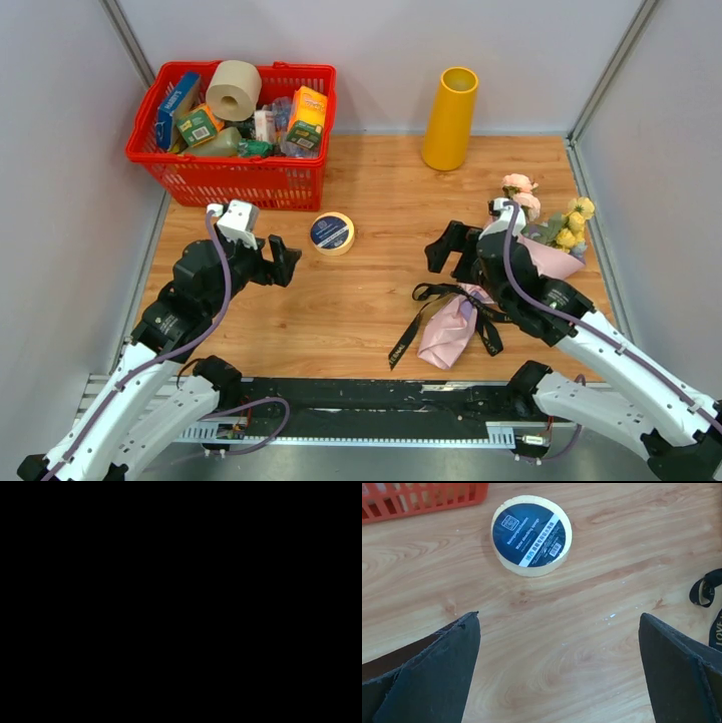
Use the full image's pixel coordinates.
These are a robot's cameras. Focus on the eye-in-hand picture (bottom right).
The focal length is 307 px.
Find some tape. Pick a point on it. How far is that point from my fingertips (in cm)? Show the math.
Where the fingertips would meet: at (558, 619), depth ≈ 14.9 cm
Tape: at (531, 535), depth ≈ 39.3 cm
Forward = object depth − fingertip depth = 39.3 − 14.9 = 24.4 cm
Right of the fingertips ≈ -3.6 cm
Down from the fingertips ≈ -7.8 cm
Total distance = √(forward² + right² + down²) = √(24.4² + (-3.6)² + (-7.8)²) = 25.9 cm
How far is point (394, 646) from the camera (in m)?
0.351
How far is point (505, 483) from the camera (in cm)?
46.3
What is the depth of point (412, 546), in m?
0.399
